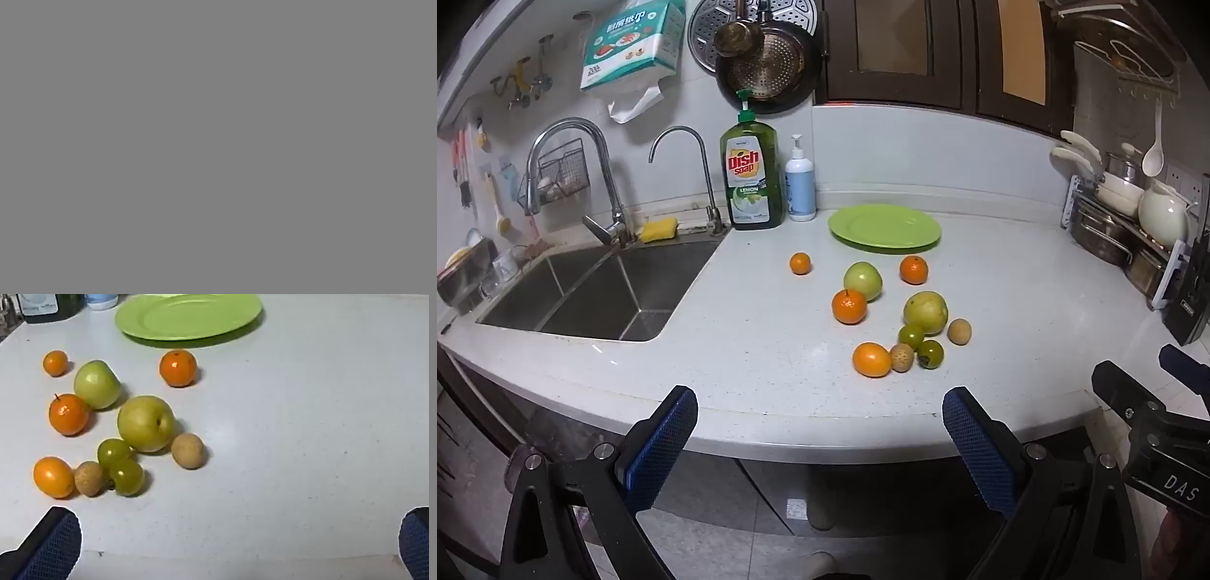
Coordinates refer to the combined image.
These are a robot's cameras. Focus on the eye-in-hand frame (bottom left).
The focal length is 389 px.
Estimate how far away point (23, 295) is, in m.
0.58
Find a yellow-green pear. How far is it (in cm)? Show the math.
Position in the image: (146, 424)
Endpoints: (133, 399), (159, 450)
Apparent size = √((159 − 133)² + (450 − 399)²) = 57 px
Real size ≈ 4.9 cm
Depth = focal length × real size ÷ apparent size = 389 × 4.9 ÷ 57 = 33.4 cm
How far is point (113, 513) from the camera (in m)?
0.28
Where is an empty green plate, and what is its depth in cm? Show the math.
Position in the image: (190, 312)
Endpoints: (118, 329), (259, 299)
Apparent size = √((259 − 118)² + (329 − 299)²) = 144 px
Real size ≈ 21.9 cm
Depth = focal length × real size ÷ apparent size = 389 × 21.9 ÷ 144 = 59.2 cm
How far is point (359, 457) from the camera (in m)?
0.32
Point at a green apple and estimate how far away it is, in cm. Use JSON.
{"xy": [97, 384], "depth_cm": 37.0}
